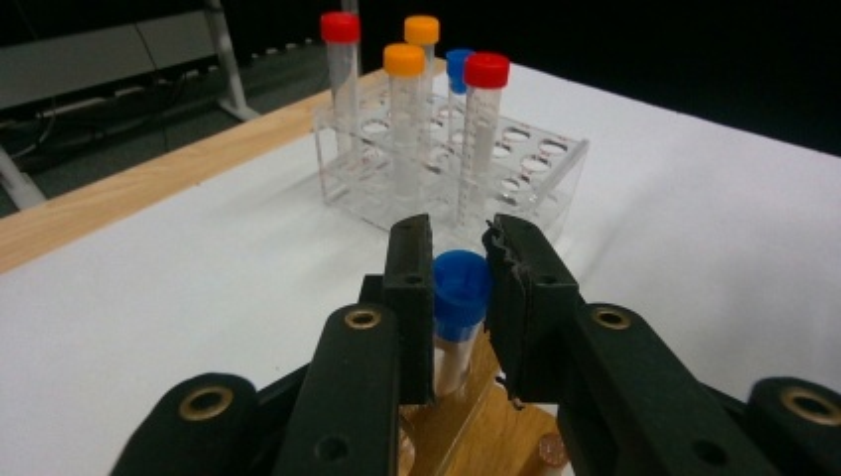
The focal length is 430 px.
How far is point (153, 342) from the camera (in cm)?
22.5
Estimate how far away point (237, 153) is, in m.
0.40
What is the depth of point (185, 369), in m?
0.21
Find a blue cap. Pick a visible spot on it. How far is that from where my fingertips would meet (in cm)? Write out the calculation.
Where the fingertips would meet: at (459, 263), depth ≈ 11.2 cm
Blue cap: at (459, 266), depth ≈ 9.4 cm
Ahead = object depth - fingertip depth = 9.4 - 11.2 = -1.8 cm
Right of the fingertips ≈ -0.2 cm
Down from the fingertips ≈ 0.0 cm
Distance = √(ahead² + right² + down²) = √((-1.8)² + (-0.2)² + 0.0²) = 1.8 cm
